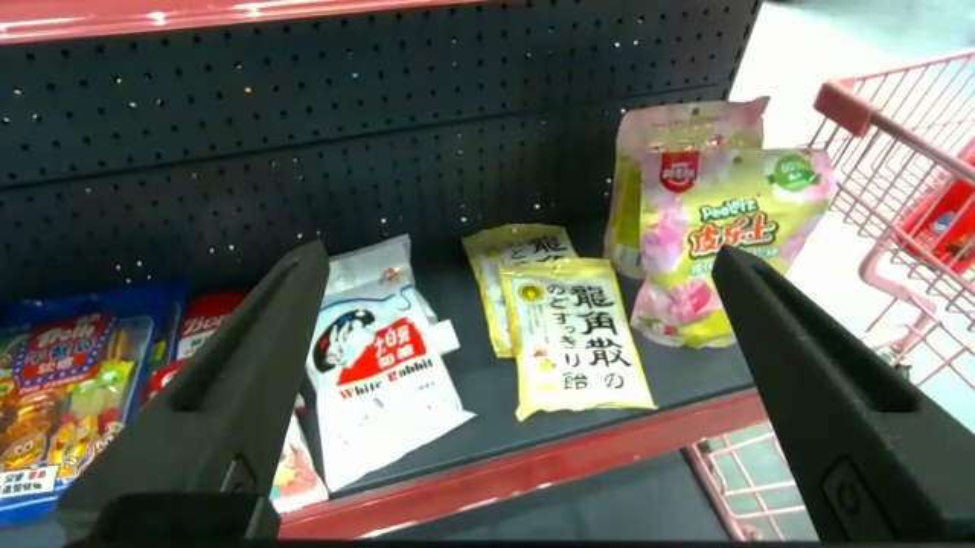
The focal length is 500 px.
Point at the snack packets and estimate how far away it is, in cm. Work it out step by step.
Position in the image: (567, 317)
Edge pixels: (514, 343), (629, 330)
Span in pixels = √((629 - 514)² + (343 - 330)²) = 116 px
True span ≈ 12.2 cm
Depth = focal length × true span / span in pixels = 500 × 12.2 / 116 = 52.6 cm
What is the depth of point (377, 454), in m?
0.440
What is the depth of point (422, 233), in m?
0.616
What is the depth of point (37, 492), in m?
0.401
